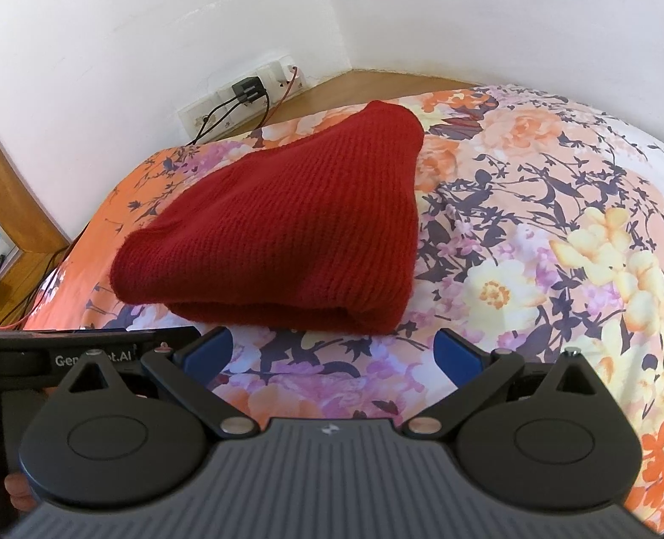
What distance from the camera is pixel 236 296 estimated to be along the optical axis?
0.583 ft

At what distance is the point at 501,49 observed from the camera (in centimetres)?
34.6

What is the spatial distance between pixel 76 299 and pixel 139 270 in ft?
0.949

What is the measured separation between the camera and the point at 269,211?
173mm

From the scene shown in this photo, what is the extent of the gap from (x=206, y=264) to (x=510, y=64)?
0.508 m

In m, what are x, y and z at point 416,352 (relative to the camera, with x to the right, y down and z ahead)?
(0.051, 0.051, 0.182)

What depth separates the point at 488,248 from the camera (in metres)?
0.215

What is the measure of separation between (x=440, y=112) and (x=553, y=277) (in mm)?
296

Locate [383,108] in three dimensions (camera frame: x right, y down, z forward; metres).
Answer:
(0.051, -0.161, 0.281)

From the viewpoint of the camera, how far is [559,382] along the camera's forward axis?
0.064 metres

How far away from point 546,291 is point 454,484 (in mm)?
187

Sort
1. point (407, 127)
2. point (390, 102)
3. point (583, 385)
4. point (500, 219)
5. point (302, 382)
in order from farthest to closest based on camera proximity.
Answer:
point (390, 102) → point (407, 127) → point (500, 219) → point (302, 382) → point (583, 385)

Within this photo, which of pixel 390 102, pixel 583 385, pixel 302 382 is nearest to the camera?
pixel 583 385

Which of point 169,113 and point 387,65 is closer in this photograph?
point 169,113

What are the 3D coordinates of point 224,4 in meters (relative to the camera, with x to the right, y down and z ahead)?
(-0.209, -0.509, 0.414)

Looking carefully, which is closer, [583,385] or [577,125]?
[583,385]

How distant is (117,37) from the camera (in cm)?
33.7

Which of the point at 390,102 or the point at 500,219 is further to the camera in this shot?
the point at 390,102

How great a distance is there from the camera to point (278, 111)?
57.6cm

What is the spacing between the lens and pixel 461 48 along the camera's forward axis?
402mm

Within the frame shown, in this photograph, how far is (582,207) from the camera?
0.682 feet

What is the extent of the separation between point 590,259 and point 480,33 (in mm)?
412

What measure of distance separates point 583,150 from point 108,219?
69.4 cm
